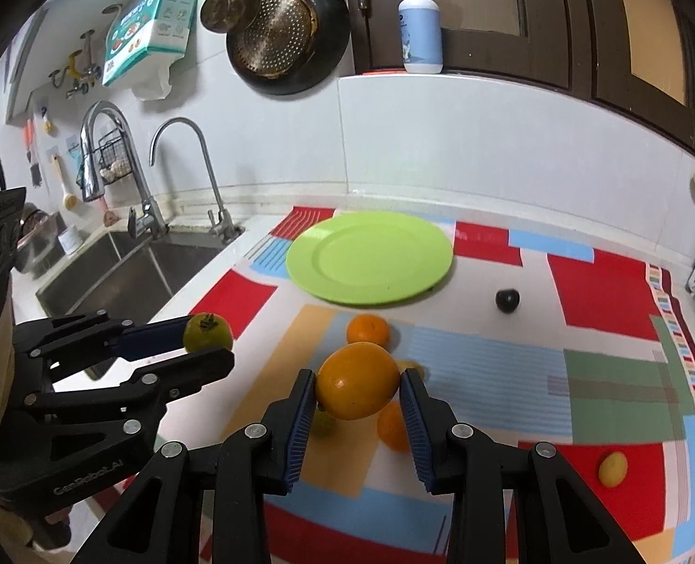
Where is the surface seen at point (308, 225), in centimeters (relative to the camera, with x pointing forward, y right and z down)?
(48.0, -6.5, -9.6)

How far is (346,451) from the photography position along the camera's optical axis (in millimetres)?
195

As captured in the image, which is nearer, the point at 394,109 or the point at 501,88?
the point at 501,88

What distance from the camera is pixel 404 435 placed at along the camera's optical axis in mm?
176

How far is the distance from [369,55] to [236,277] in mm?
426

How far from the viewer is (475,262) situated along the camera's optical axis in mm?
370

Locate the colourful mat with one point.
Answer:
(612, 296)

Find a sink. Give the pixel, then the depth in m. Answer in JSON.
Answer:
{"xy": [120, 272], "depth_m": 0.524}

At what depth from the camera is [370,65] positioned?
39.5cm

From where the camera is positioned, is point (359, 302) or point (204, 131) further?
point (204, 131)

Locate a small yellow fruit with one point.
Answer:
(612,467)

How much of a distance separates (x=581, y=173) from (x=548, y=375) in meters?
0.317

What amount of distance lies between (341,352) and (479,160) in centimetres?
39.1

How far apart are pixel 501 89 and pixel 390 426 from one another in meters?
0.430

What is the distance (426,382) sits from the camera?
237mm

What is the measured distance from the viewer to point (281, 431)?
0.076 meters

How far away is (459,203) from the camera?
1.393ft

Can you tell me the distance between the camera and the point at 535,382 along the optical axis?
21.7cm

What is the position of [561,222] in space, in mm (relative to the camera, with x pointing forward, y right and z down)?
(361, 338, -101)

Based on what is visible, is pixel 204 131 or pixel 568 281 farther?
pixel 204 131
